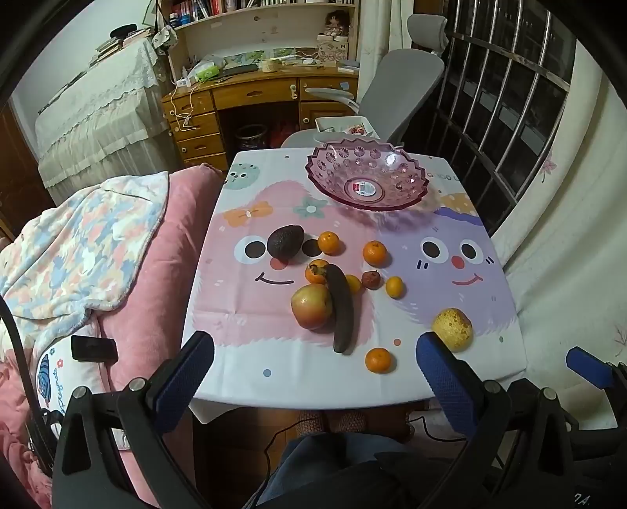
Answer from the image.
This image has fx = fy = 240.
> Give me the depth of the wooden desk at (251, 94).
42.1 inches
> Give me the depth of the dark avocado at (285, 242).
16.1 inches
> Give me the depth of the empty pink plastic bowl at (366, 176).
22.6 inches
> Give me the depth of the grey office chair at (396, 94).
26.9 inches
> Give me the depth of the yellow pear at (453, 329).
12.4 inches
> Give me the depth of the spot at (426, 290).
16.1 inches
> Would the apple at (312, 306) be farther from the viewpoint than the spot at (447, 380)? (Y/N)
Y
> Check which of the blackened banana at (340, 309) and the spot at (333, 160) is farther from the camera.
the spot at (333, 160)
